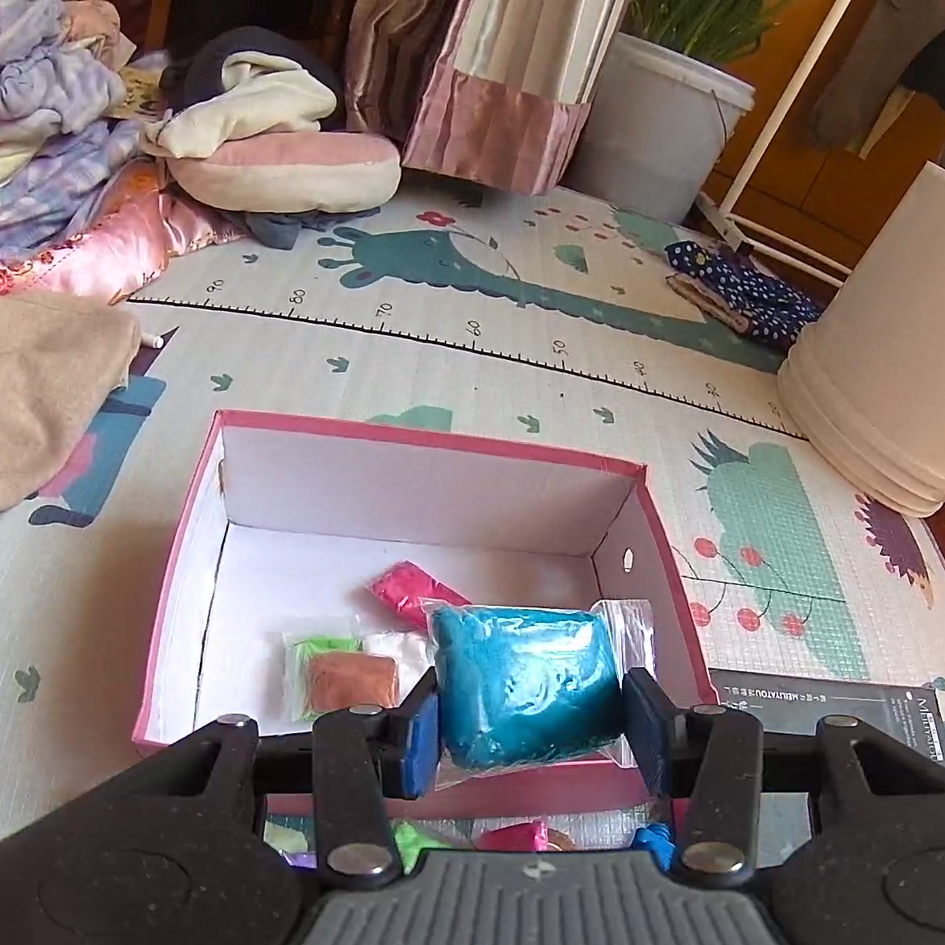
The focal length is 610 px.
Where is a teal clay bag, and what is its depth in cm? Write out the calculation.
Position in the image: (526, 684)
Edge pixels: (439, 688), (619, 684)
Size in pixels = √((619 − 439)² + (688 − 684)²) = 180 px
True size ≈ 4.1 cm
Distance from the camera = focal length × true size / size in pixels = 610 × 4.1 / 180 = 13.9 cm
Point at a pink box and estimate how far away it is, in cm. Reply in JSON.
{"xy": [174, 564], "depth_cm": 25.9}
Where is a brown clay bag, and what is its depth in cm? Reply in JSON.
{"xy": [351, 681], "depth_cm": 32.0}
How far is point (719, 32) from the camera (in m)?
0.890
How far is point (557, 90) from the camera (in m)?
0.663
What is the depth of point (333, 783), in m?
0.075
